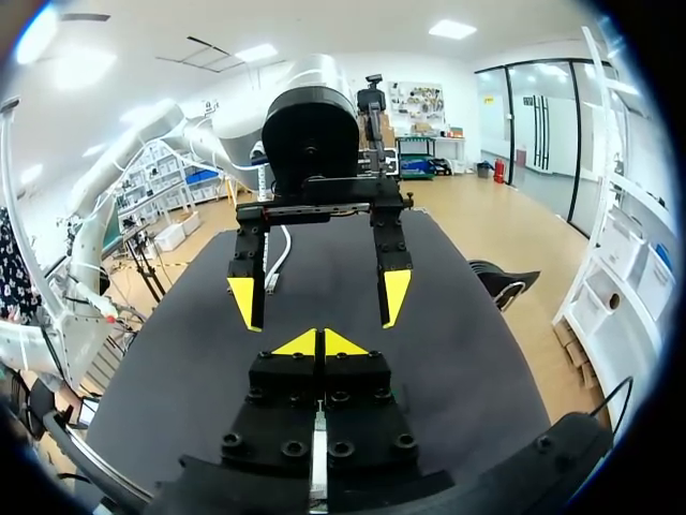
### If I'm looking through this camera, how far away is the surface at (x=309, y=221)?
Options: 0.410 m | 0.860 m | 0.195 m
0.195 m

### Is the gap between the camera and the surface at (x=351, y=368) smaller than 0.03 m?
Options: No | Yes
No

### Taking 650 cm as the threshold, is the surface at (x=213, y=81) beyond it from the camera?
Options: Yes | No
No

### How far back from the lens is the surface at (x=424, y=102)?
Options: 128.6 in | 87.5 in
128.6 in

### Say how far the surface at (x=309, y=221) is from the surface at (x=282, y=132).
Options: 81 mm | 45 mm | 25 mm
81 mm

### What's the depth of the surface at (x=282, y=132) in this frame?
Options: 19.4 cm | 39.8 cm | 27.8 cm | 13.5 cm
13.5 cm

